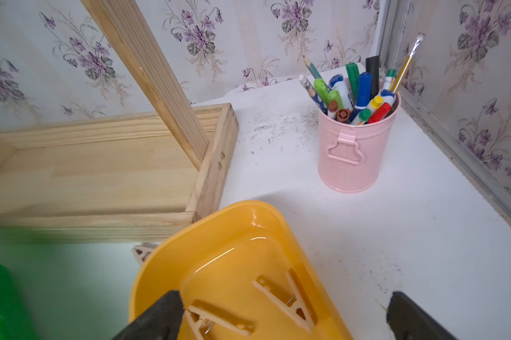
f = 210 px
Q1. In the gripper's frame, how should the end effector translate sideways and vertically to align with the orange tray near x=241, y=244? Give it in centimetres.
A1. left: 5.5cm, down: 10.1cm

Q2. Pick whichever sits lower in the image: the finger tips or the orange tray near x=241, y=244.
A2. the finger tips

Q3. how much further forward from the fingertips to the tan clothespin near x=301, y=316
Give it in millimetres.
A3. 76mm

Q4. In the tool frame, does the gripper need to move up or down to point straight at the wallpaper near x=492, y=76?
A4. up

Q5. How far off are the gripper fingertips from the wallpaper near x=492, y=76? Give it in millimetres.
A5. 443mm

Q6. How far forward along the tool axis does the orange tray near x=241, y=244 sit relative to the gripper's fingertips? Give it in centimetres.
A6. 15.0cm

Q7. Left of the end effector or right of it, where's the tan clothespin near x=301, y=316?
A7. right

